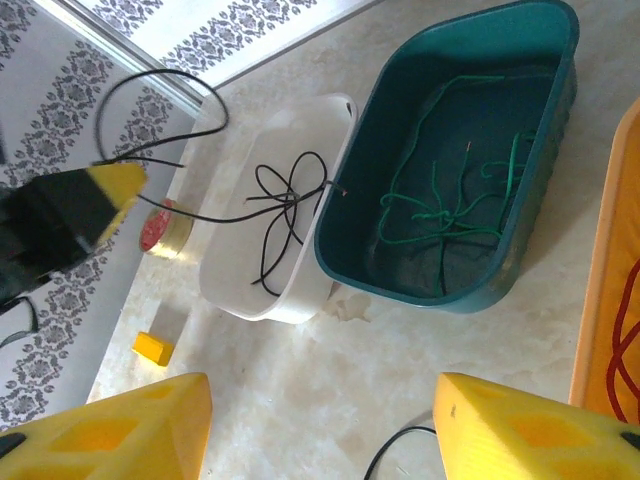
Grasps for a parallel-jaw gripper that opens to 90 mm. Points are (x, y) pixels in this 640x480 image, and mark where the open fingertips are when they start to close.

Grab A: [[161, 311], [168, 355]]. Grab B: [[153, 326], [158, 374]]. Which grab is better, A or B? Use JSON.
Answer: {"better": "B", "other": "finger_hits_object"}

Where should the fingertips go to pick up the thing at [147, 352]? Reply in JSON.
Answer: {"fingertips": [[148, 365], [162, 331]]}

